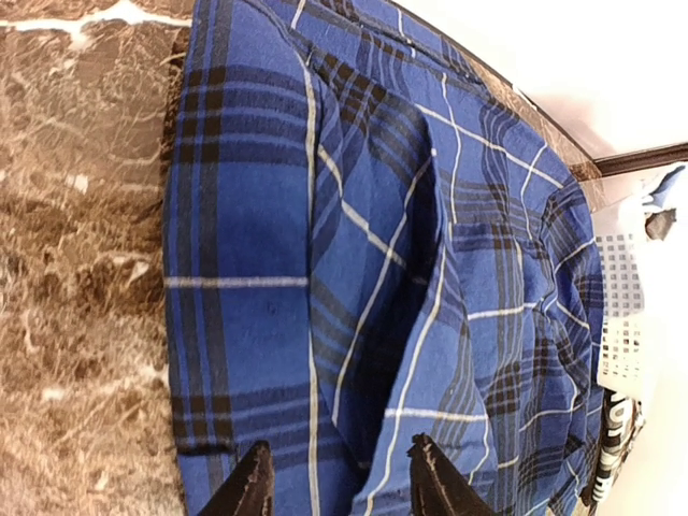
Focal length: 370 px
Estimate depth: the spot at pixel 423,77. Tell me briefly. 21.9cm from the camera.
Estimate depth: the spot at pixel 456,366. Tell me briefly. 17.9cm from the camera.
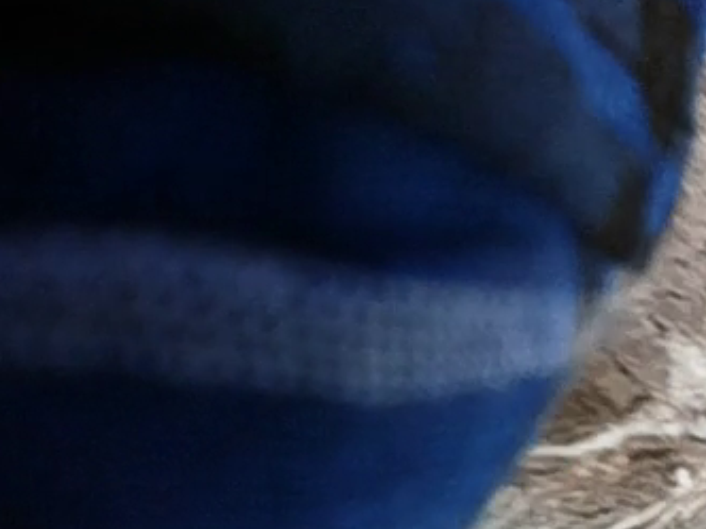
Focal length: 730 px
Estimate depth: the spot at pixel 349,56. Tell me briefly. 9.7cm from the camera.
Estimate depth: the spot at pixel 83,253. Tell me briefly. 8.4cm from the camera.
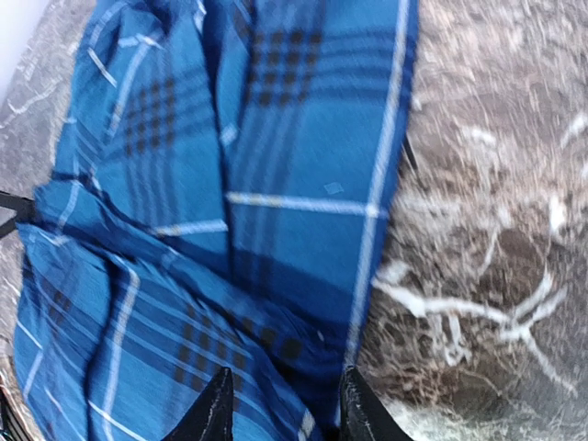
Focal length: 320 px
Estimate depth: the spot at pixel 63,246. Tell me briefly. 15.8cm from the camera.
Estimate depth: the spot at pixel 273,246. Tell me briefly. 12.7cm from the camera.
